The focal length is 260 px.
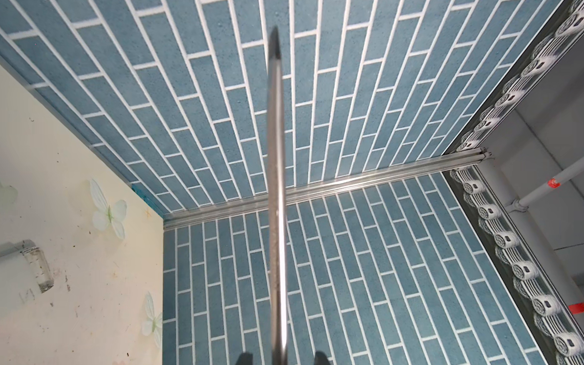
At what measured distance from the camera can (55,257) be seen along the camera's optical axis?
1.070 ft

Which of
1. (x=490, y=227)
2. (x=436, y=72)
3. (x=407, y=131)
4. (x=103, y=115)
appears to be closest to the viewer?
(x=103, y=115)

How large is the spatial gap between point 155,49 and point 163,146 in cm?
19.4

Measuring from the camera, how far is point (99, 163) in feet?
1.542

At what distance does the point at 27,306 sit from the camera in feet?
0.892

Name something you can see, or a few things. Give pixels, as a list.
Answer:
- screwdriver [277, 201]

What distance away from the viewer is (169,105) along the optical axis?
463mm

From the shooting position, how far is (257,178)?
697 mm

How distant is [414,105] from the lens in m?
0.601

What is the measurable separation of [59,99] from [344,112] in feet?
1.660

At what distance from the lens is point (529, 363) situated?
1.803 ft

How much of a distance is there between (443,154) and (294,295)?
0.584 metres

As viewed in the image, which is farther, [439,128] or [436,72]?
[439,128]

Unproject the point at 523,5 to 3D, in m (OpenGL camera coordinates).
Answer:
(0.369, 0.260, -0.468)

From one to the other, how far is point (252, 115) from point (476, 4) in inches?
15.52

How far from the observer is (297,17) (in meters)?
0.401

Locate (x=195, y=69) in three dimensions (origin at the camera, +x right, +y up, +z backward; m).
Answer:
(-0.154, 0.163, -0.422)

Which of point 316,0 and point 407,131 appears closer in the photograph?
point 316,0
